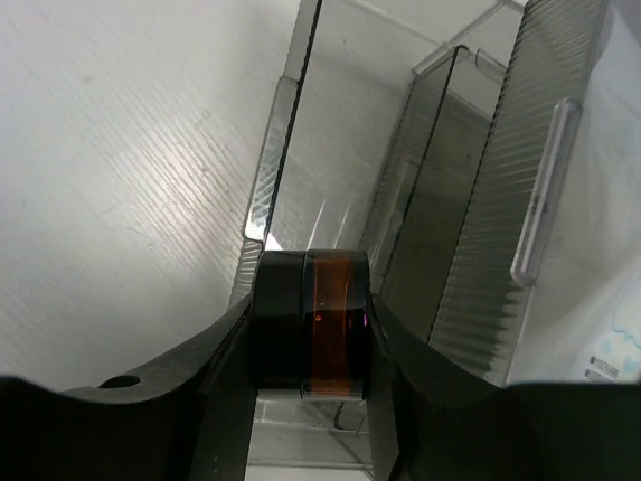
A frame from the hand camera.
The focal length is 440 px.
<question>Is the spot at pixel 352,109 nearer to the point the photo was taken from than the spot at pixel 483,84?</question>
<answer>no</answer>
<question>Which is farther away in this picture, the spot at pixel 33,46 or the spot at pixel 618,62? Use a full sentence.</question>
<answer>Seen from the camera, of the spot at pixel 33,46 and the spot at pixel 618,62 the further one is the spot at pixel 33,46.</answer>
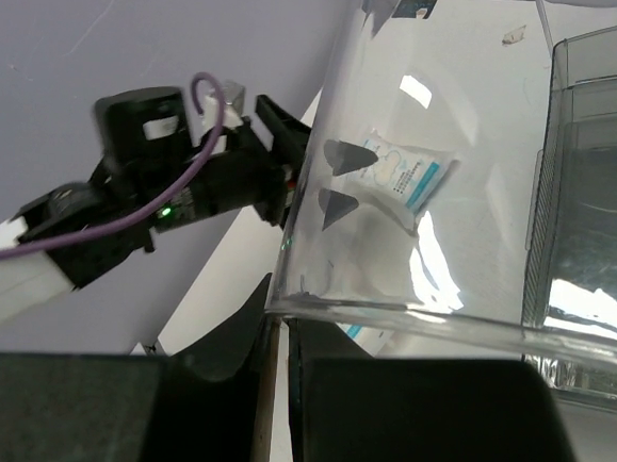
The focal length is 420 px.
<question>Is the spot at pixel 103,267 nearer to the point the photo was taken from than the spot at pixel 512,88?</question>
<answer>yes</answer>
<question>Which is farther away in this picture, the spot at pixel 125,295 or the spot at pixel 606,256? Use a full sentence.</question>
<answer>Seen from the camera, of the spot at pixel 125,295 and the spot at pixel 606,256 the further one is the spot at pixel 125,295.</answer>
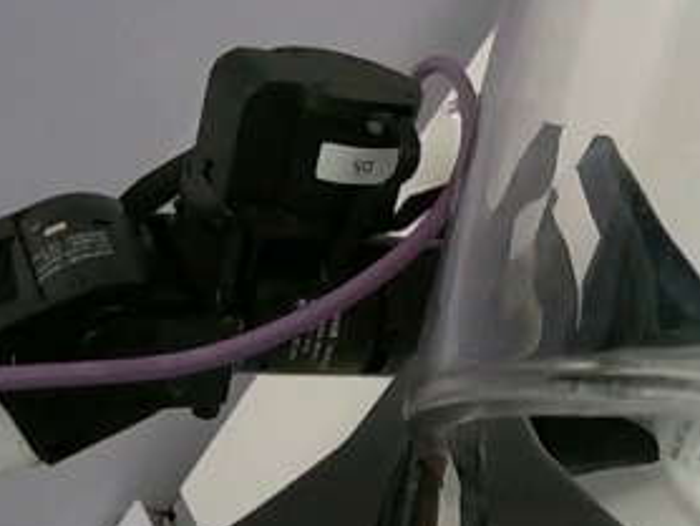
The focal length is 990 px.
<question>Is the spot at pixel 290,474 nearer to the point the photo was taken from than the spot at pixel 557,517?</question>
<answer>no</answer>
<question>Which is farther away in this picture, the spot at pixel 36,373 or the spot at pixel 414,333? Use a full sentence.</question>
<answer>Seen from the camera, of the spot at pixel 36,373 and the spot at pixel 414,333 the further one is the spot at pixel 414,333.</answer>
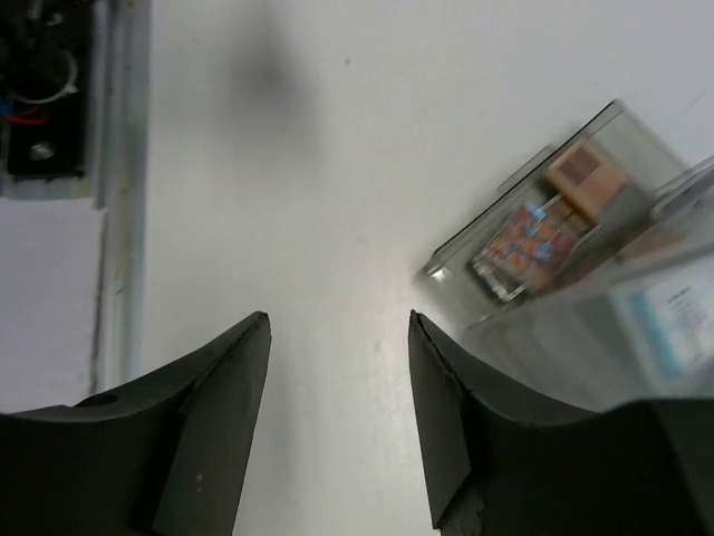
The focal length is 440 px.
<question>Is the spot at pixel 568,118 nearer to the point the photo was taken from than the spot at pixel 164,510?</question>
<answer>no</answer>
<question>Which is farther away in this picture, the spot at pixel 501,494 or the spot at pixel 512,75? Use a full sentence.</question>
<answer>Seen from the camera, of the spot at pixel 501,494 and the spot at pixel 512,75 the further one is the spot at pixel 512,75.</answer>
